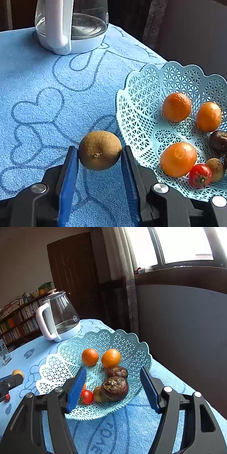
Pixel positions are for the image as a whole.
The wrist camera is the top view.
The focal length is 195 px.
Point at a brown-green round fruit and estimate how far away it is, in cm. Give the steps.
Pixel: (100, 150)
Edges: (78, 150), (121, 150)
Apparent size = 121 - 78 = 43 px
True size: about 2.6 cm
Distance from the camera = focal length * true size / apparent size = 195 * 2.6 / 43 = 11.8 cm
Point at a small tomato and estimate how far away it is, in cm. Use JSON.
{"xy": [199, 175], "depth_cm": 17.0}
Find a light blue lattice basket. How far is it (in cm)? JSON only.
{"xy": [142, 89], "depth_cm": 25.2}
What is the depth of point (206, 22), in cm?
75.6
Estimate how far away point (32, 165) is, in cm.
18.7
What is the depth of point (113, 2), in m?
1.208
